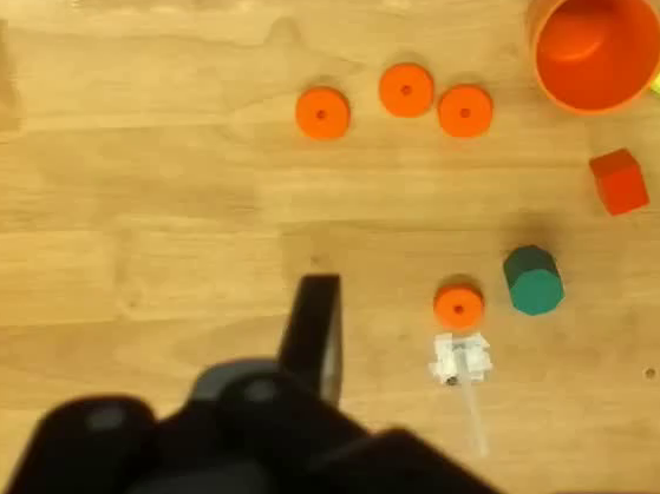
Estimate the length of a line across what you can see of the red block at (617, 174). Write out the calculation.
Real span ≈ 4.4 cm
Opposite edges: (610, 152), (629, 212)
Span in the image = √((629 − 610)² + (212 − 152)²) = 63 px
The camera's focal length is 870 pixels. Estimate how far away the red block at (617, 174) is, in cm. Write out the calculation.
Distance = focal length × real span / span in the image = 870 × 4.4 / 63 = 60.8 cm
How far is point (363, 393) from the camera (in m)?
0.689
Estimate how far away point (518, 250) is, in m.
0.640
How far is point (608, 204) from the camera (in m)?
0.597
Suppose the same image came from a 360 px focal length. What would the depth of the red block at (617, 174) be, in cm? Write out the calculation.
Distance = focal length × real span / span in the image = 360 × 4.4 / 63 = 25.1 cm
